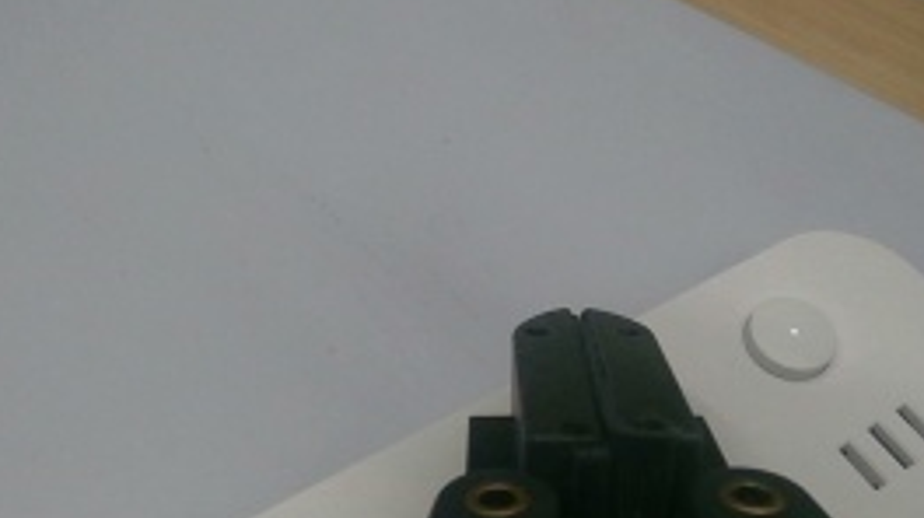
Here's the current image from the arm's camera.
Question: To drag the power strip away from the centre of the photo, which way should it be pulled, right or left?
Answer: right

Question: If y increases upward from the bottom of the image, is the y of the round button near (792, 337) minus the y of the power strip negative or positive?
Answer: positive

